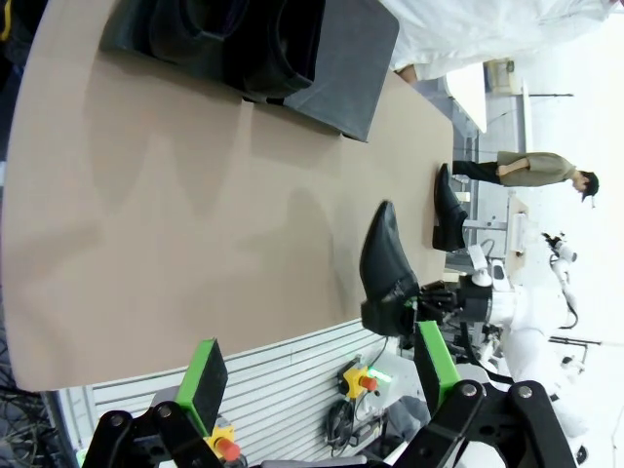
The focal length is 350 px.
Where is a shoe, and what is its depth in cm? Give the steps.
Location: (451, 216)
Opposite edges: (434, 207), (461, 208)
Size in the image = sqrt((461 - 434)^2 + (208 - 207)^2) = 27 px
Physical size ≈ 8.3 cm
Distance from the camera = focal length * physical size / size in the image = 350 * 8.3 / 27 = 107.6 cm
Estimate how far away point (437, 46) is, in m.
0.71
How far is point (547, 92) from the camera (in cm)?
343.7
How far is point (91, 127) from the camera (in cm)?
32.6
